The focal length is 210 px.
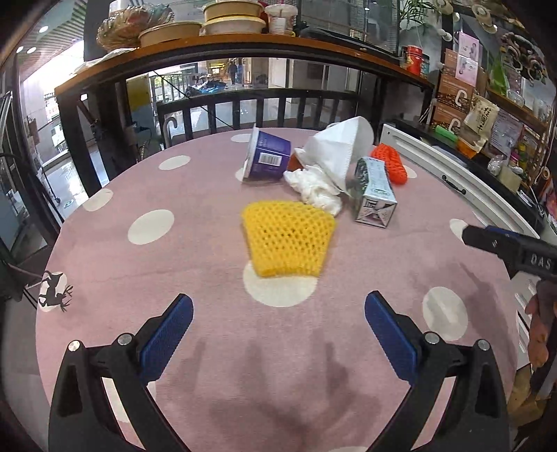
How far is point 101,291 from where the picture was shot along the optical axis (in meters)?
0.17

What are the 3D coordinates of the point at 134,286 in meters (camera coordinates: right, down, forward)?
(-0.152, 0.055, 0.182)

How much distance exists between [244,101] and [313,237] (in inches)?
44.13

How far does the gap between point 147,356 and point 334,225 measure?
213mm

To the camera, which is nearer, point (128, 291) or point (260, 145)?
point (128, 291)

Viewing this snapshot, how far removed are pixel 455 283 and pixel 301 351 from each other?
20.5cm

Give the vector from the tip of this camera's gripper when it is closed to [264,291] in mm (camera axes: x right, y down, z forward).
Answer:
(-13, 18, 60)

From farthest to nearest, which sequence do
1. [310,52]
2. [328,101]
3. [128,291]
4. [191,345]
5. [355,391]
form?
[328,101] > [310,52] > [128,291] > [191,345] > [355,391]

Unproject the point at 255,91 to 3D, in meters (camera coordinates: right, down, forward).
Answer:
(-0.133, -0.788, 0.984)

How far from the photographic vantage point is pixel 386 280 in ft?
0.66

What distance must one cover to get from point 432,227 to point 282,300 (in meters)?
0.25

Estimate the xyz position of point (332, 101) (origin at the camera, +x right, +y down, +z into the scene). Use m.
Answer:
(0.369, -0.908, 1.227)

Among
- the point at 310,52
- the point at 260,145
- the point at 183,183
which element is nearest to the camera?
the point at 260,145

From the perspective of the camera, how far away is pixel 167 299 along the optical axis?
17.7 centimetres

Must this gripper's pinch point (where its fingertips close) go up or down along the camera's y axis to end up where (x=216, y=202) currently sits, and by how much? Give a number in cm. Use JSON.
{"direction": "up", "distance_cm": 7.8}

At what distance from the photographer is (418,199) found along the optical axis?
0.32 metres

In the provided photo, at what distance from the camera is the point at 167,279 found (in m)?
0.19

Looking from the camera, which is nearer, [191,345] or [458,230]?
[191,345]

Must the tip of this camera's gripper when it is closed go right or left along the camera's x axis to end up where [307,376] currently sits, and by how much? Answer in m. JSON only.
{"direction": "right", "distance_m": 0.022}

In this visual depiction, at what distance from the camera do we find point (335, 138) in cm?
24.0

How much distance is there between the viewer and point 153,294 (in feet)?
0.59

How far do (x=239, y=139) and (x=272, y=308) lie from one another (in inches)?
16.92

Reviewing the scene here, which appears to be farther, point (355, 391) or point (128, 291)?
point (128, 291)

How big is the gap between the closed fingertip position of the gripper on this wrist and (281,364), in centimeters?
6.7

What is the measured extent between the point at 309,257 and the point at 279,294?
0.05 m

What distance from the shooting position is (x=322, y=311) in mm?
177

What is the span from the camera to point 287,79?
1.12 meters
